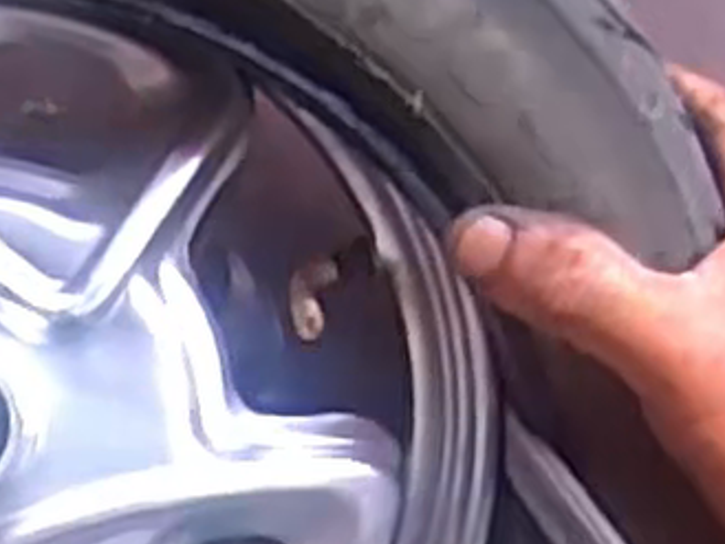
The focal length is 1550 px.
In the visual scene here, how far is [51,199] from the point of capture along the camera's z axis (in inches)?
15.70

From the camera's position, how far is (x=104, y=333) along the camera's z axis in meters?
0.40

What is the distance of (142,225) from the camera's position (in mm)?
398

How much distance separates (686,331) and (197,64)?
14.7cm

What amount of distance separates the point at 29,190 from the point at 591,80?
0.472 ft

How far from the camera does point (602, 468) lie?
407 mm

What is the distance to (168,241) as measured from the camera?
40.4cm

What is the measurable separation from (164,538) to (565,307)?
0.12m

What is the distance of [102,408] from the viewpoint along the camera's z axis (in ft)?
1.30

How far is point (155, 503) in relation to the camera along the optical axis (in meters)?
0.40

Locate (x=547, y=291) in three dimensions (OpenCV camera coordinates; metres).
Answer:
(0.043, 0.005, 0.356)

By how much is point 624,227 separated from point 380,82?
6.8 centimetres

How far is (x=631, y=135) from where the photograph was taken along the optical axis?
0.36 m

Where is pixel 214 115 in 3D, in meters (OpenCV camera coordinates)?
(-0.038, -0.041, 0.412)

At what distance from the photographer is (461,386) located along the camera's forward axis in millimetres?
404

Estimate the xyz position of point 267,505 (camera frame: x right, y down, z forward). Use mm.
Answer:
(-24, 60, 402)

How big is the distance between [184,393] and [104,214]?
1.94 inches
